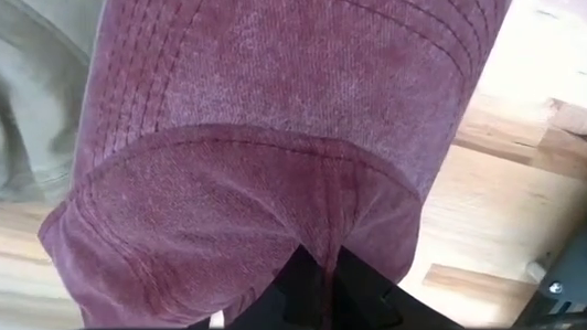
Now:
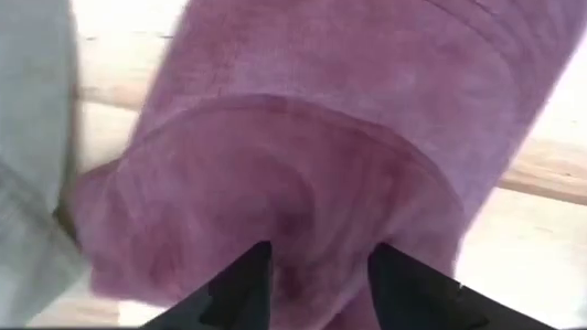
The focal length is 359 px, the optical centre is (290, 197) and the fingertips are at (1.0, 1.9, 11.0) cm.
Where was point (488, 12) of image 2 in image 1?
[420, 9]
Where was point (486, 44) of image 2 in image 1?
[422, 40]
